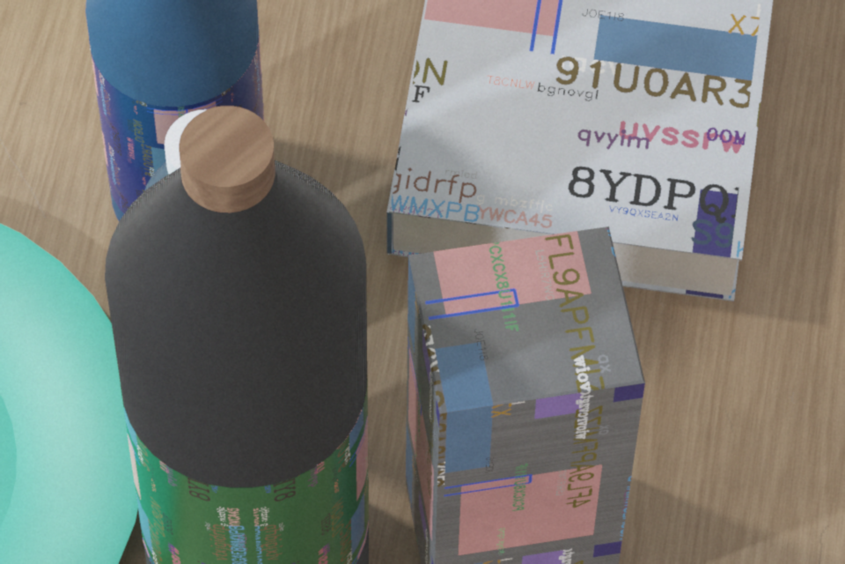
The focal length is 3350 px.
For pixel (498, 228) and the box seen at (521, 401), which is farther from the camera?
Pixel (498, 228)
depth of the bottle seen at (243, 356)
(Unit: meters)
1.10m
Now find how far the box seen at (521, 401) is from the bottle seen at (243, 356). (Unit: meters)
0.11m
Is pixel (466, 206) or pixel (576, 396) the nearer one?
Pixel (576, 396)
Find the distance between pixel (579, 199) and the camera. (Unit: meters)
1.37m
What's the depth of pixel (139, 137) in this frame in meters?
1.32m
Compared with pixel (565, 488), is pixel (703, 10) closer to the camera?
No
